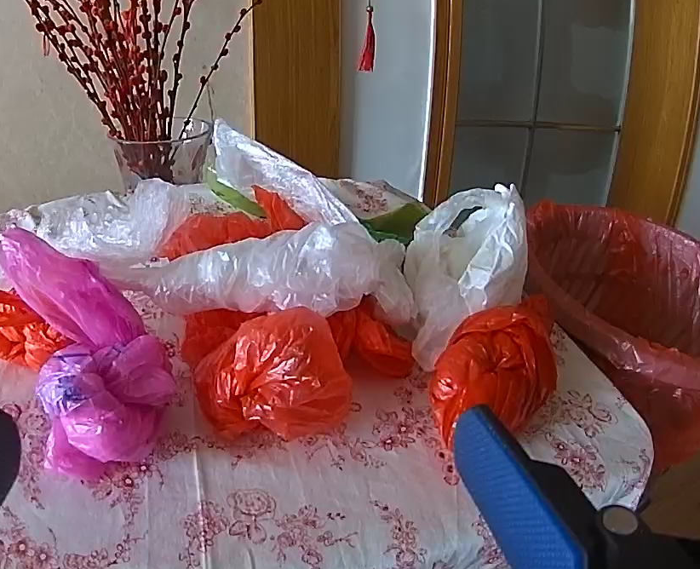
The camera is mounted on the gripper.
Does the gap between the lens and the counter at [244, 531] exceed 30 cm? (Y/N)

N

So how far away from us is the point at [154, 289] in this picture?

24.1 cm

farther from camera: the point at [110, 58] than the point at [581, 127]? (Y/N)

N

